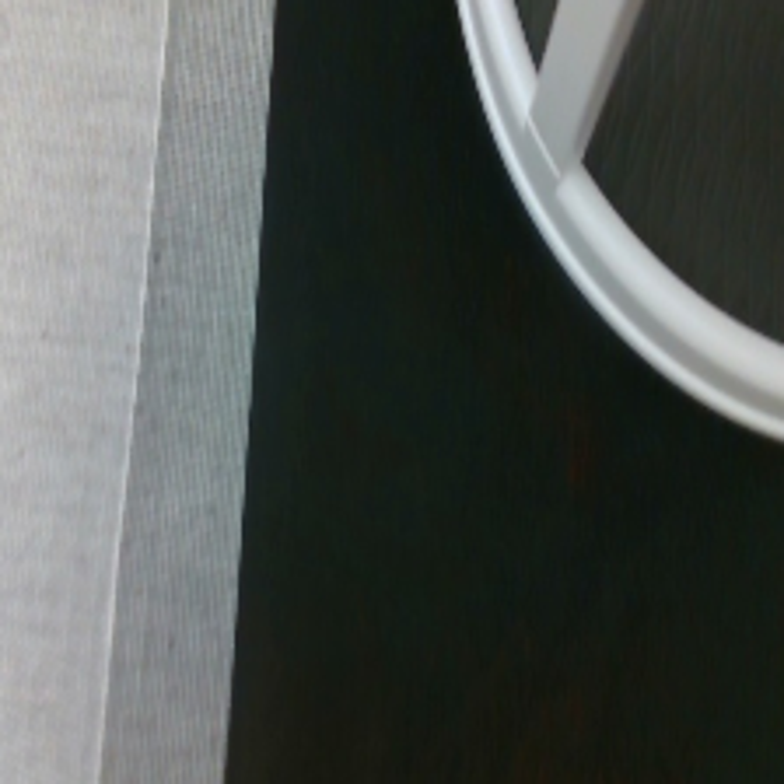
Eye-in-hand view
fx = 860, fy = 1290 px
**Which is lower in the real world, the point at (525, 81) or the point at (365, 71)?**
point at (365, 71)

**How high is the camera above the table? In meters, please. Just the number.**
0.311

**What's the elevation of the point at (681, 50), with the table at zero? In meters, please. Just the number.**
0.016

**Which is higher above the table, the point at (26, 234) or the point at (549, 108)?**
point at (549, 108)

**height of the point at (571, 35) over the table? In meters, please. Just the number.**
0.082

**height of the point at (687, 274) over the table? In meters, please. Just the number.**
0.016

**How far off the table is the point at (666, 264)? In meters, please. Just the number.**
0.016

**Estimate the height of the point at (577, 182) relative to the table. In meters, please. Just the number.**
0.032

